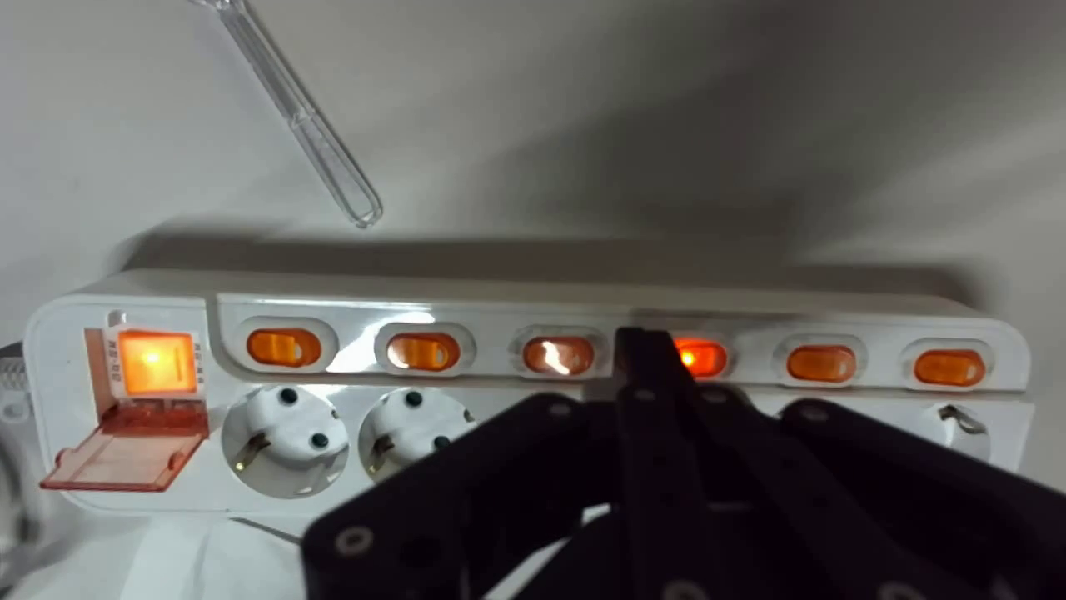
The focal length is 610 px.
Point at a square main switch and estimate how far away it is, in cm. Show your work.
Position in the image: (156, 362)
Edges: (119, 364), (194, 362)
Apparent size = sqrt((194 - 119)^2 + (364 - 362)^2) = 75 px
Physical size ≈ 2.3 cm
Distance = focal length * physical size / apparent size = 610 * 2.3 / 75 = 18.7 cm
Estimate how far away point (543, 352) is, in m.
0.190
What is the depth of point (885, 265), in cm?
22.3
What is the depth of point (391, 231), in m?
0.213
